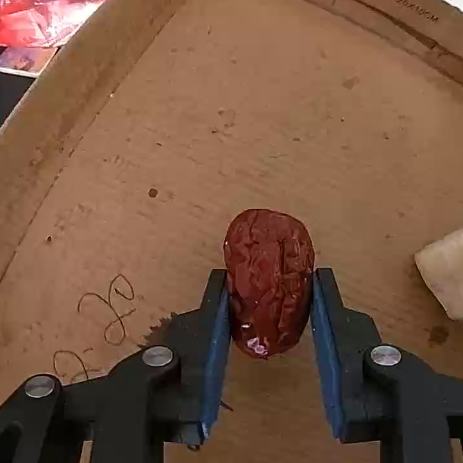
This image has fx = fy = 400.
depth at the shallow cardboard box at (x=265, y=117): 16 cm
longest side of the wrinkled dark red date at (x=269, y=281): 4 cm
